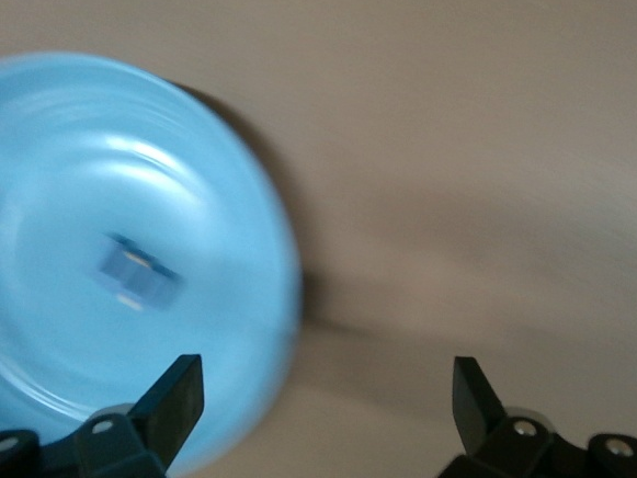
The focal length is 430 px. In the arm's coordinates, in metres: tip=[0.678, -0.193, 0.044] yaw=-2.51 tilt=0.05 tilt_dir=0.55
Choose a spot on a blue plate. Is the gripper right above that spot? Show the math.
Blue plate: pixel (66, 148)
Where the gripper would land: (339, 333)
Error right in the image ~ -0.134 m
Error up in the image ~ 0.095 m
Image right, in the arm's axes = (cos(yaw), sin(yaw)) = (cos(-2.51), sin(-2.51)) = (-0.807, -0.590)
Image up, in the arm's axes = (-sin(yaw), cos(yaw)) = (0.590, -0.807)
Move = error right * image right + error up * image up = -0.134 * (-0.807, -0.590) + 0.095 * (0.590, -0.807) = (0.164, 0.002) m
Target = tip + move = (0.678, -0.193) + (0.164, 0.002) = (0.842, -0.191) m
Length of the move = sqrt(0.164**2 + 0.002**2) = 0.164 m
Lined up (within 0.02 m)? 0.164 >= 0.02, so no
